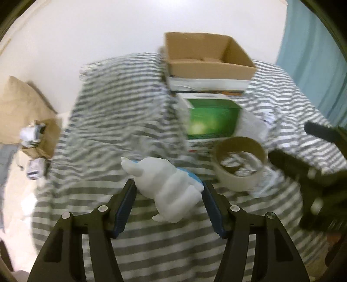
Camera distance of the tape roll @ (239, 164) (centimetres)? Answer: Somewhere near 18.6 centimetres.
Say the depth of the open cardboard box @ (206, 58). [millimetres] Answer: That's 369 millimetres.
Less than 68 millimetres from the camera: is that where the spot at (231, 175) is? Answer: no
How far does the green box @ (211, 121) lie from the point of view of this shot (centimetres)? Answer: Looks like 17.3 centimetres.
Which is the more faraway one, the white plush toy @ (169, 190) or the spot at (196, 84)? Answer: My answer is the spot at (196, 84).
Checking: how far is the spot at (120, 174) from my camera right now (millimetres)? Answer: Roughly 167 millimetres from the viewpoint.
